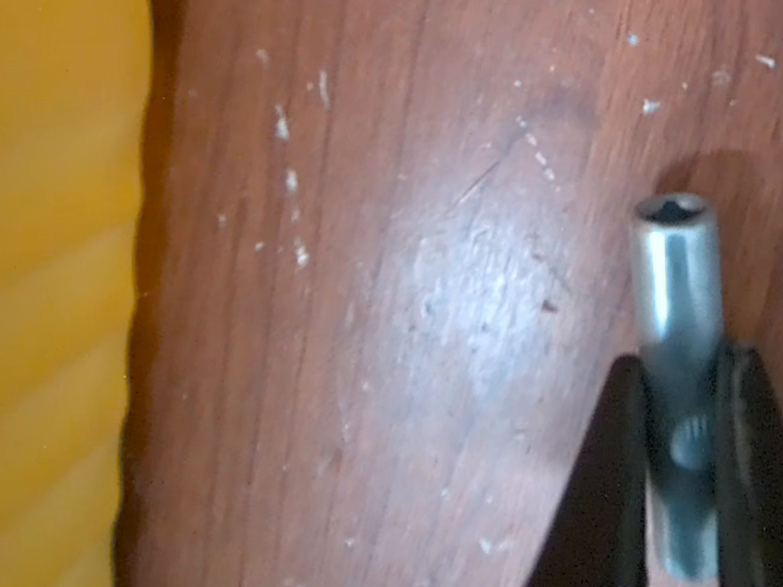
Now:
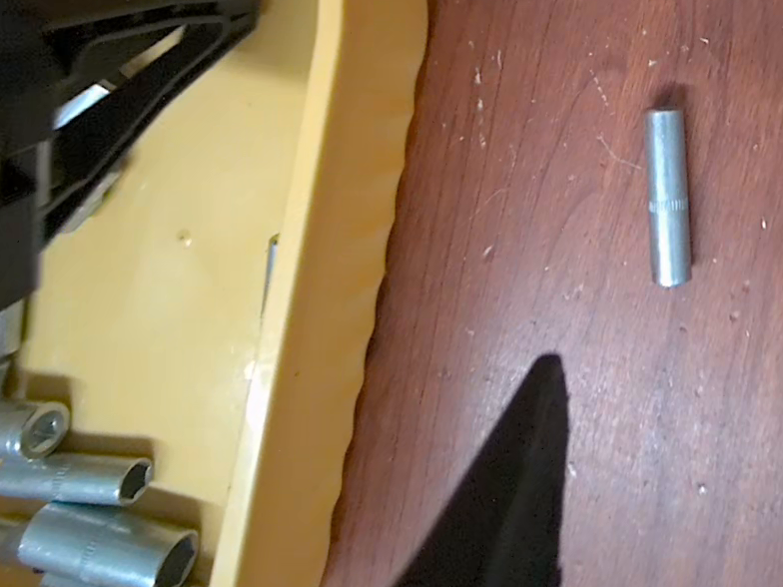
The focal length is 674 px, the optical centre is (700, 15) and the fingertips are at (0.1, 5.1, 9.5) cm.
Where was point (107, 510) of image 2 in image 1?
out of view
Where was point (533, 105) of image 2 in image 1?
[403, 185]
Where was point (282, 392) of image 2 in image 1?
out of view
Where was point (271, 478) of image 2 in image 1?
out of view
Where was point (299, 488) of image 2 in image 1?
out of view
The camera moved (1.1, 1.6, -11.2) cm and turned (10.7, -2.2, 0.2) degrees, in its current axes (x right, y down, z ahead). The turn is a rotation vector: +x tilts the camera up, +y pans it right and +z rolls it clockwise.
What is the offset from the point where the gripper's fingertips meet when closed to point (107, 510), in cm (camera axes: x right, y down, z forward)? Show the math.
In image 1: out of view, so can't triangulate
Depth by eye ≈ 20.5 cm
Right of the camera ≈ -18.1 cm
Down from the camera ≈ 14.1 cm
Offset = (right, down, depth) - fingertips = (-18.1, 14.1, 20.5) - (0.1, 5.1, 9.5) = (-18.2, 9.0, 11.0) cm
Is that point where the fingertips would close? no
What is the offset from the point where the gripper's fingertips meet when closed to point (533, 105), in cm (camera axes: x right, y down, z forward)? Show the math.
In image 1: (403, 185)
Lens distortion: small
Corrected for the turn = (403, 185) rotated by (-10.7, 2.2, -0.2) degrees = (415, 324)
Parallax in y = 324 - 105 = 219 px
Pixels from centre = 324 - 15 = 309 px
Depth = (focal length · move down - pixels from centre · move ahead) / parallax = (674 · 1.6 - 309 · (-11.2)) / 219 = (1078.4 - (-3460.8)) / 219 = 4539.2 / 219 = 20.7 cm
Right of the camera ≈ -5.1 cm
Down from the camera ≈ 2.6 cm
Offset = (right, down, depth) - fingertips = (-5.1, 2.6, 20.7) - (0.1, 5.1, 9.5) = (-5.2, -2.5, 11.2) cm
Is that point where the fingertips would close? no
